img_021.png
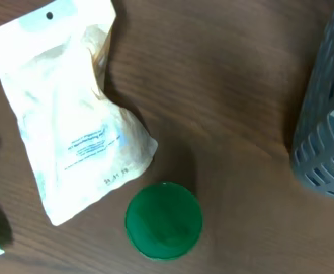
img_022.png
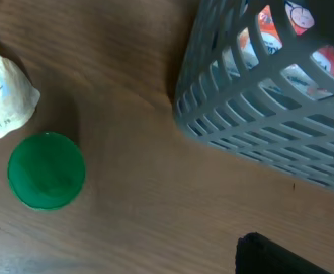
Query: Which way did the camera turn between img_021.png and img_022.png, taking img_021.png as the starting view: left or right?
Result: Right
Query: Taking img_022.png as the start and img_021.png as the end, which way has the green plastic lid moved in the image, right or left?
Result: Right
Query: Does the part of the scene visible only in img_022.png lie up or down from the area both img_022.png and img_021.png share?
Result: Down
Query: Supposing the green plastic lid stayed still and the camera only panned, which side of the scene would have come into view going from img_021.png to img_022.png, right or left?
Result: Right
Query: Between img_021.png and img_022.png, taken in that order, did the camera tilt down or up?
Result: Down
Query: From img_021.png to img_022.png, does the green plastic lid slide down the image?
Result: No
